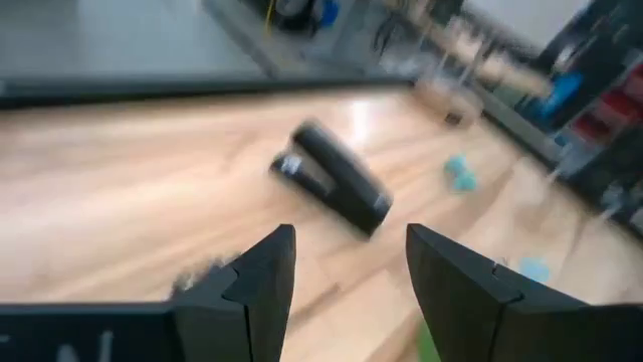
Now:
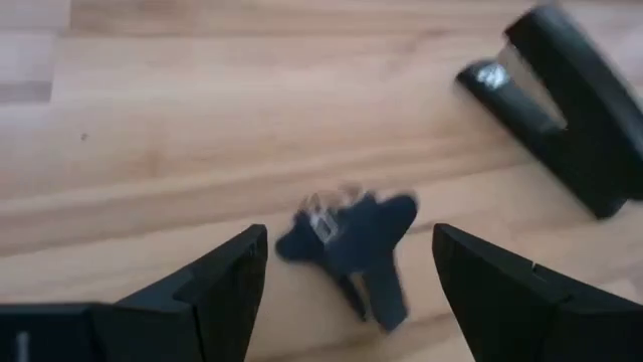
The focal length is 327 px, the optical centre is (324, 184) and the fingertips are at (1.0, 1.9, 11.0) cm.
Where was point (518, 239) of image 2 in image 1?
[323, 264]
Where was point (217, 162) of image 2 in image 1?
[102, 264]
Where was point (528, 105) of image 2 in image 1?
[316, 178]
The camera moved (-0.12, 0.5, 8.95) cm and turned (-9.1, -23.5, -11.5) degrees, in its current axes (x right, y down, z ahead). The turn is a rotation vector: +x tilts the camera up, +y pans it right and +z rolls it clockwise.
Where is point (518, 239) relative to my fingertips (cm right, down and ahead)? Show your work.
In image 1: (323, 264)
Lens distortion: small
Corrected for the turn = (323, 264) rotated by (9.1, 23.5, 11.5) degrees = (450, 226)
Disparity in x = 450 − 518 = -68 px
Pixels from centre = 450 − 324 = 126 px
Depth = (focal length × move right − pixels from centre × move ahead) ÷ disparity = (327 × (-0.12) − 126 × 8.95) ÷ (-68) = (-39.24 − 1127.7) ÷ (-68) = -1166.94 ÷ (-68) = 17.2 cm
Right of the camera ≈ 10.4 cm
Down from the camera ≈ 3.0 cm
Offset = (right, down, depth) − fingertips = (10.4, 3.0, 17.2) − (1.0, 1.9, 11.0) = (9.4, 1.1, 6.2) cm
If I closed now, would that point be between the fingertips? no
